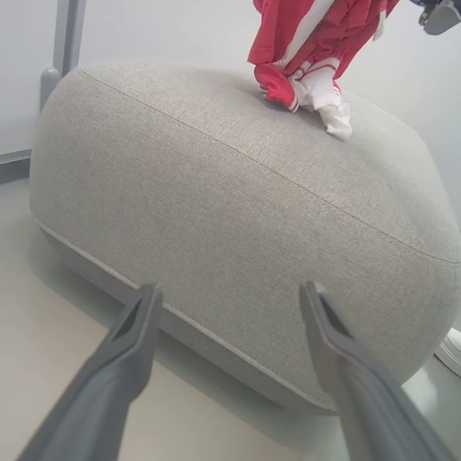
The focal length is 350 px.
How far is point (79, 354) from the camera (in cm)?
45.1
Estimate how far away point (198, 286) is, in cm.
39.2
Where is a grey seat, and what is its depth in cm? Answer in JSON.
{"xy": [243, 195], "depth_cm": 33.8}
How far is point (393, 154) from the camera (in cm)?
43.6
